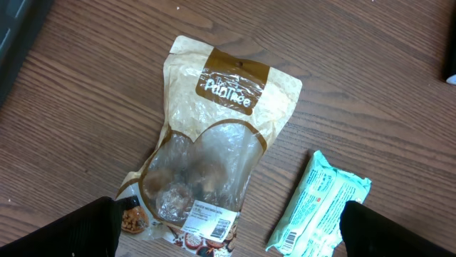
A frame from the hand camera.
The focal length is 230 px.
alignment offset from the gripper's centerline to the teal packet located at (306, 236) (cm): 8.9 to the right / 15.4 down
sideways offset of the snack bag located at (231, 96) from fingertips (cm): 0.4 to the right
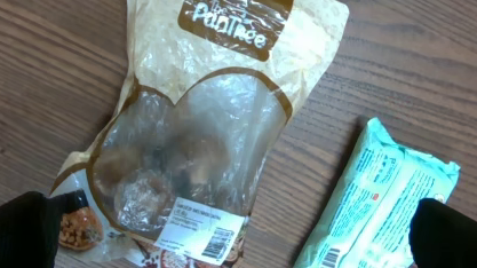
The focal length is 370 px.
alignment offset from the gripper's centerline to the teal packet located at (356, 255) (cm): 8.9 to the right / 15.4 down
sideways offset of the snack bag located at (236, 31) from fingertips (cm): 0.4 to the right
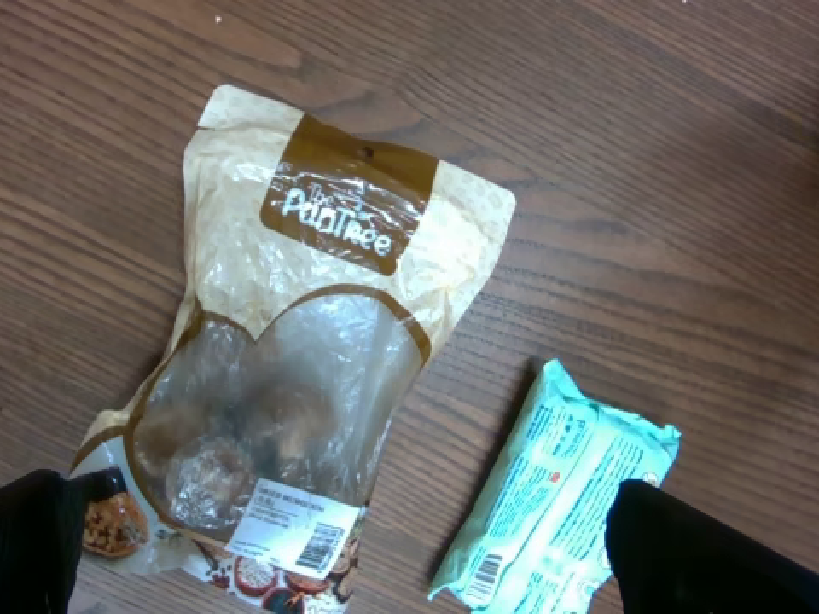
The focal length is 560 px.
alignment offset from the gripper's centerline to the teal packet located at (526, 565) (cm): 8.9 to the right / 15.4 down
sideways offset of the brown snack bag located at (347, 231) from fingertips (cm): 0.4 to the right
